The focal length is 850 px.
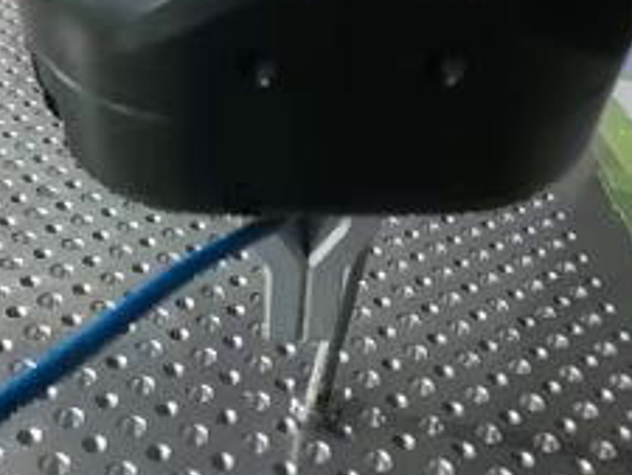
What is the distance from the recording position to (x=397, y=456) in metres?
0.279

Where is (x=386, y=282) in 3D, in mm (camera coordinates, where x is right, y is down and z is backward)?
(30, 19, -367)

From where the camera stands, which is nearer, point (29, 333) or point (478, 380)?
point (29, 333)

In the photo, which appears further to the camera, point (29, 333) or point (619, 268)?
point (619, 268)

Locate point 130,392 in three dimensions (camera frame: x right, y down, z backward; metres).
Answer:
(-0.062, 0.052, -0.279)

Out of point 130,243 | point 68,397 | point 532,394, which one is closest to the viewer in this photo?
point 68,397

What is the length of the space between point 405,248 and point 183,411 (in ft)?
0.508

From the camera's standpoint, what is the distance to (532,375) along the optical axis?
0.331m

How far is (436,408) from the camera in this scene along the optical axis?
11.92 inches

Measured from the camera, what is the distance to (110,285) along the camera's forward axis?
329 mm

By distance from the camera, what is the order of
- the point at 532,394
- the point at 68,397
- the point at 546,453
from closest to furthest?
the point at 68,397
the point at 546,453
the point at 532,394

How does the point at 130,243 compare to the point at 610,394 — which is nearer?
the point at 610,394

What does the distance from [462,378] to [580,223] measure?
16.1 centimetres

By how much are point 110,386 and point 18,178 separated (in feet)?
0.477

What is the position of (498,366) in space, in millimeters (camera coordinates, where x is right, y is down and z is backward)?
(69, 49, -331)

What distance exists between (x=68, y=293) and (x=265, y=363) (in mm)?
80

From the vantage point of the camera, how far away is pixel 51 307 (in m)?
0.308

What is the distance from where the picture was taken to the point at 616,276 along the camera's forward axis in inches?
16.11

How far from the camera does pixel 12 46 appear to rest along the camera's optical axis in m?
0.514

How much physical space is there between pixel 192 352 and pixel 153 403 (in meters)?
0.032

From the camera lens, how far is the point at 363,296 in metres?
0.354

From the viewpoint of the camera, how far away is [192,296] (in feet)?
1.085

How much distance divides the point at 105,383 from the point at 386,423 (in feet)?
0.316
